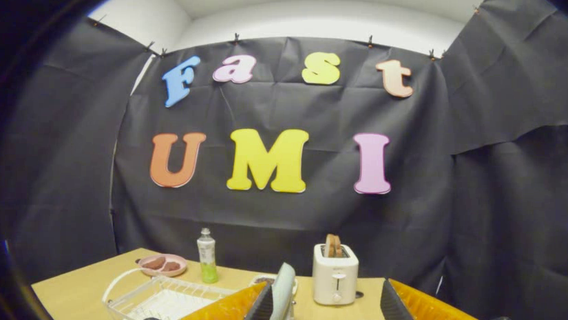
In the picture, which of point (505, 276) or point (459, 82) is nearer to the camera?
point (505, 276)

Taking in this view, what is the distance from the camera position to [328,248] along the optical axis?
0.612 m

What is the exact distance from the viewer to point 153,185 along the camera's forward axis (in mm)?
981

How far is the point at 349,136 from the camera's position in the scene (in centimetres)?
97.1

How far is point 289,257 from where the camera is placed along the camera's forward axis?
34.12 inches

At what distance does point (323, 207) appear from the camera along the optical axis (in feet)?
2.973

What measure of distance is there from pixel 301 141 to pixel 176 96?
0.756 metres

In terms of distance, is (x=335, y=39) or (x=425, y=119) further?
(x=335, y=39)

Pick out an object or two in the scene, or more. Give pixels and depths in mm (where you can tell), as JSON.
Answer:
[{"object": "bottle", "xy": [208, 255], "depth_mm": 647}, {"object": "toaster", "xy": [335, 273], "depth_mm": 505}, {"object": "plate", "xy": [281, 303]}, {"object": "pink dish", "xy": [162, 264], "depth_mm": 695}, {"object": "white wire tray", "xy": [160, 298]}]

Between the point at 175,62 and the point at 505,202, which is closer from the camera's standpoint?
the point at 505,202

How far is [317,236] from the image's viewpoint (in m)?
0.879

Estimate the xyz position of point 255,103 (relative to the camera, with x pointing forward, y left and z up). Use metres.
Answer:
(1.035, 0.148, 0.316)

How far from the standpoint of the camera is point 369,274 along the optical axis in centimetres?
81.8

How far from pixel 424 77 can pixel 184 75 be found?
131.5 centimetres

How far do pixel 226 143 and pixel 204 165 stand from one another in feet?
0.501

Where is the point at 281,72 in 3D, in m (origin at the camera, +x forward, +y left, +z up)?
(1.058, 0.037, 0.515)

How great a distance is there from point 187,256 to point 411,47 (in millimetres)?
1811

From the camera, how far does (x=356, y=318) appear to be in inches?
15.74
